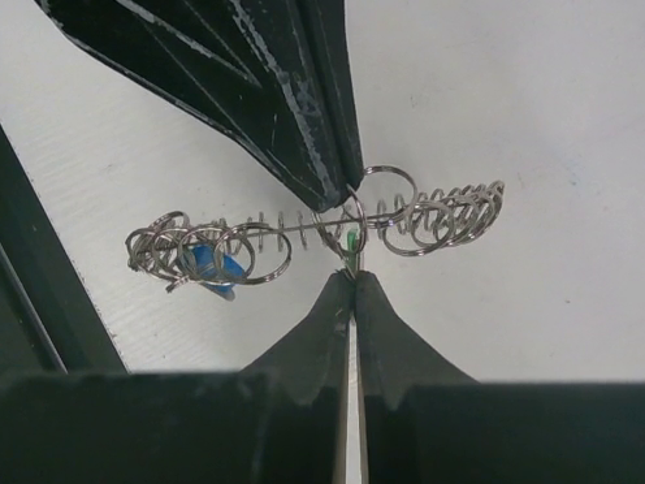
[request] Between pixel <87, 258> and pixel <273, 138>, which is nearer the lens?
A) pixel <87, 258>
B) pixel <273, 138>
[reply] B)
[request] Depth-wise, which is further back, pixel <249, 5> or pixel <4, 230>?
A) pixel <4, 230>
B) pixel <249, 5>
[reply] A)
[request] For this image, is pixel <526, 182> less than 200 mm away from the camera?
A) No
B) Yes
[reply] A)
[request] Pixel <239, 337> — depth?
A) 498 mm
B) 804 mm
C) 308 mm
D) 1299 mm
[reply] C)
